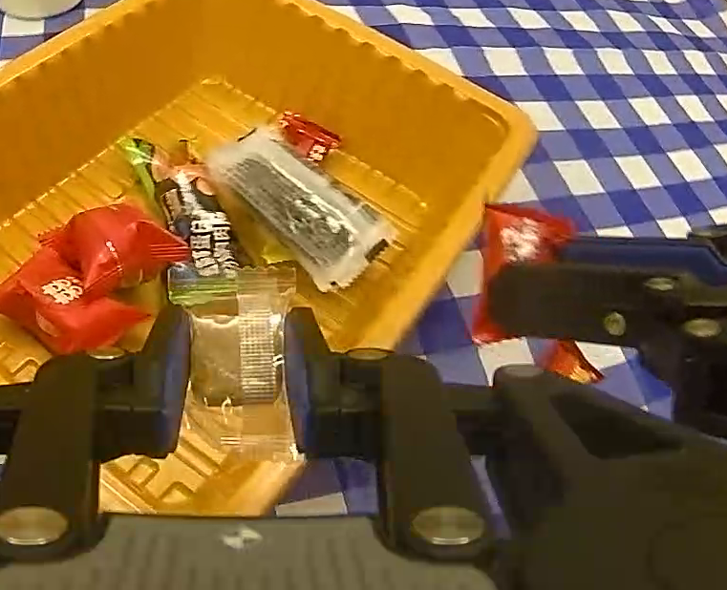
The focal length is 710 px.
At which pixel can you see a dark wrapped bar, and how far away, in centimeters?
[202,228], 31.1 centimeters

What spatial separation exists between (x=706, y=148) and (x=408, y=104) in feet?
0.885

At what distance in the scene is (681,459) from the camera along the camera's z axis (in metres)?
0.075

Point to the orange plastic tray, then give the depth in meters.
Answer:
(30,137), 0.303 meters

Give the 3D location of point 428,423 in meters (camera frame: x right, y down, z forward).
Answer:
(0.008, 0.016, 0.088)

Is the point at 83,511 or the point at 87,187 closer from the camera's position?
the point at 83,511

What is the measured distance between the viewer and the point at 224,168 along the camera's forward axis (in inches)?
12.59

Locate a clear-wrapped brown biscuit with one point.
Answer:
(235, 357)

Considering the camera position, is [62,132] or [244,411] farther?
[62,132]

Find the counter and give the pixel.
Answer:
[593, 42]

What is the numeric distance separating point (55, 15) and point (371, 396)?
1.348ft

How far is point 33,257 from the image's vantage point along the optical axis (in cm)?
28.7

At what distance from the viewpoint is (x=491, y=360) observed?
33.8cm

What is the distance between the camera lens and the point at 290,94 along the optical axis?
0.392 meters

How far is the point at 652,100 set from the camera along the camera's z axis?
1.670ft

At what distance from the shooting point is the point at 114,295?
0.942 feet

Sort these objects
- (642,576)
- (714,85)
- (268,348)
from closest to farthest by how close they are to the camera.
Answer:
1. (642,576)
2. (268,348)
3. (714,85)

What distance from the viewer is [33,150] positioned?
0.309 meters

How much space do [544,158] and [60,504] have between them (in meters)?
0.410

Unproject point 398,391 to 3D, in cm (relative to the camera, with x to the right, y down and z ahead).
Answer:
(0.5, 1.3, 9.7)

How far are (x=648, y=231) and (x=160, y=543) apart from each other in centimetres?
41.0
